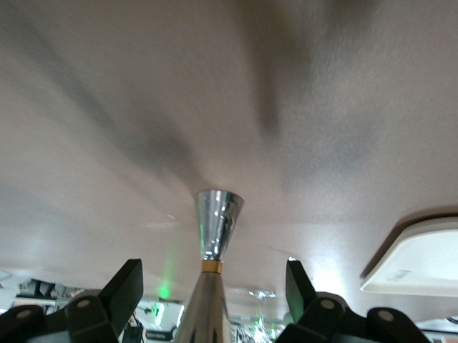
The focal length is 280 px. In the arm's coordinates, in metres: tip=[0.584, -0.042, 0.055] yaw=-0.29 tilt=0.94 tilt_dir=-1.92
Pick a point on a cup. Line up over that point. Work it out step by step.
Cup: pixel (215, 236)
Where the gripper would land: (222, 186)
Error right in the image ≈ -0.003 m
Error up in the image ≈ -0.024 m
Image right, in the arm's axes = (cos(yaw), sin(yaw)) = (cos(-0.29), sin(-0.29)) = (0.958, -0.286)
Image up, in the arm's axes = (-sin(yaw), cos(yaw)) = (0.286, 0.958)
Move = error right × image right + error up × image up = -0.003 × (0.958, -0.286) + (-0.024) × (0.286, 0.958) = (-0.010, -0.022) m
Target = tip + move = (0.584, -0.042) + (-0.010, -0.022) = (0.574, -0.064) m
Length of the move = √((-0.010)² + (-0.022)²) = 0.024 m
Lined up already (within 0.02 m)? 0.024 ≥ 0.02, so no
